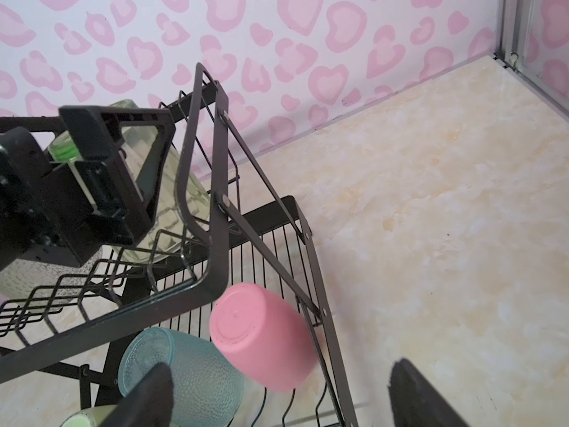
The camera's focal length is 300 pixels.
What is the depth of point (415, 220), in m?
0.387
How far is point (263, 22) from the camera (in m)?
0.485
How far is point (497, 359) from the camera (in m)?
0.275
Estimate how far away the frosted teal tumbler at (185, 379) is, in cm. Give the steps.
True size: about 12.8 cm
Edge pixels: (128, 346), (237, 409)
Size in pixels = sqrt((237 - 128)^2 + (409 - 346)^2) = 126 px
Distance from the camera = focal length * true size / size in pixels = 300 * 12.8 / 126 = 30.5 cm
